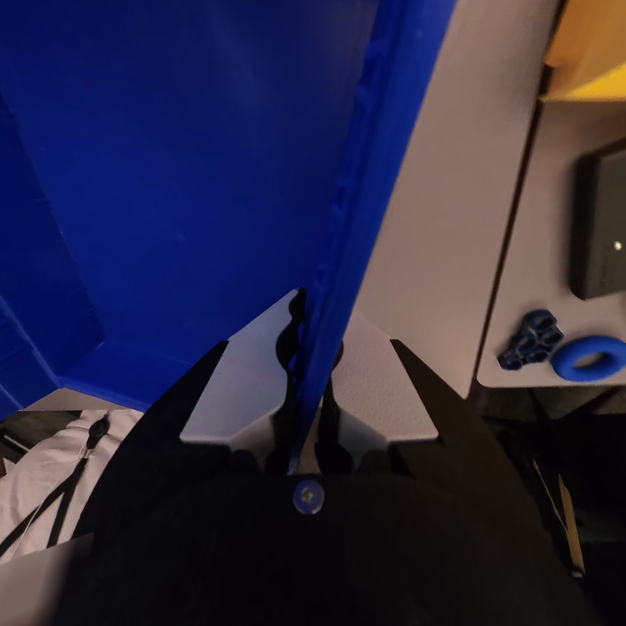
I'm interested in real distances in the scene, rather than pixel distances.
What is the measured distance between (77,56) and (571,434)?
1.399 m

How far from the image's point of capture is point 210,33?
109 mm

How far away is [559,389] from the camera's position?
1259 mm

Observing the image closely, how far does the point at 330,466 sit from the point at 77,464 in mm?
527

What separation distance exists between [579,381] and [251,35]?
0.449 m

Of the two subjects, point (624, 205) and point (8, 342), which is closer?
point (8, 342)

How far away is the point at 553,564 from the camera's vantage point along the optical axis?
0.045 metres

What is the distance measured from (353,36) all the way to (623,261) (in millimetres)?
280

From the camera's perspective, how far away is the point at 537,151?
0.200 metres

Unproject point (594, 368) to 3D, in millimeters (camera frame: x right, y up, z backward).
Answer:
(329, -65, -307)

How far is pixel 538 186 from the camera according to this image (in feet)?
0.699

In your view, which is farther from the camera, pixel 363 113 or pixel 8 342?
pixel 8 342

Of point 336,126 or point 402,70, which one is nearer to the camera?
point 402,70

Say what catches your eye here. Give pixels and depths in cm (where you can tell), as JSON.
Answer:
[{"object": "light table", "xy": [440, 203], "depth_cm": 20.0}, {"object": "blue bin", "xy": [169, 169], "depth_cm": 14.4}, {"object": "dark blue grip toy", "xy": [531, 338], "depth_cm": 29.9}, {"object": "blue ring", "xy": [596, 362]}, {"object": "yellow bin", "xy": [592, 67], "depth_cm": 12.7}]

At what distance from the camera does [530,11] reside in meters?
0.139

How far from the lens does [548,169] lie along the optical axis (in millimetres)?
206

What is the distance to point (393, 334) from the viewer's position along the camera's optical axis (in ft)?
0.927

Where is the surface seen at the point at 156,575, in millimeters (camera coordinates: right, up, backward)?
(-24, -41, -41)
